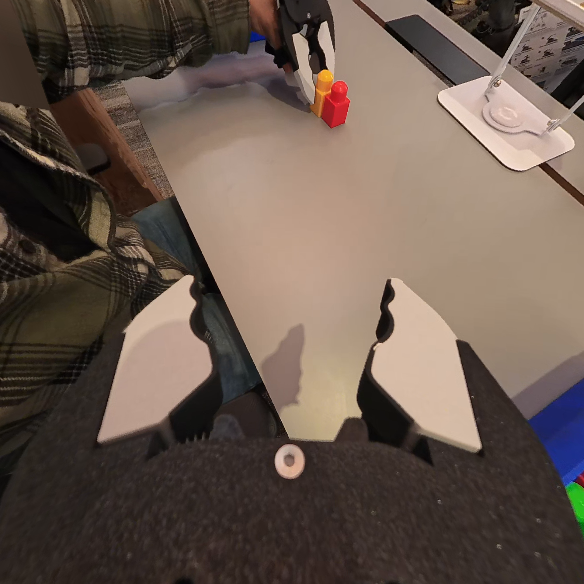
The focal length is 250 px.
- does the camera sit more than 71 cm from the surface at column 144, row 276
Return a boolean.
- false
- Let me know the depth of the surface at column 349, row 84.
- 49.0 cm
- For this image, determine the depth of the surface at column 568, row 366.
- 30.8 cm
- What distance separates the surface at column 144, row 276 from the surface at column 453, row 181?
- 50.1 cm
